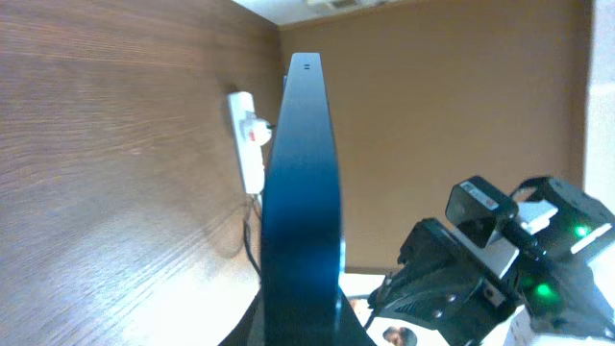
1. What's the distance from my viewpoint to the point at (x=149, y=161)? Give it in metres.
0.393 metres
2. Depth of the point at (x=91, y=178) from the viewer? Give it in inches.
12.4 inches
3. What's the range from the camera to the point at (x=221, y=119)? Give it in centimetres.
57.8 centimetres
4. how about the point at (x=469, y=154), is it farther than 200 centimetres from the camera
no
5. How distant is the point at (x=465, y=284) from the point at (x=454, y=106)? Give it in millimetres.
752 millimetres
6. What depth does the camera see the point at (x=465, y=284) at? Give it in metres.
0.235 metres
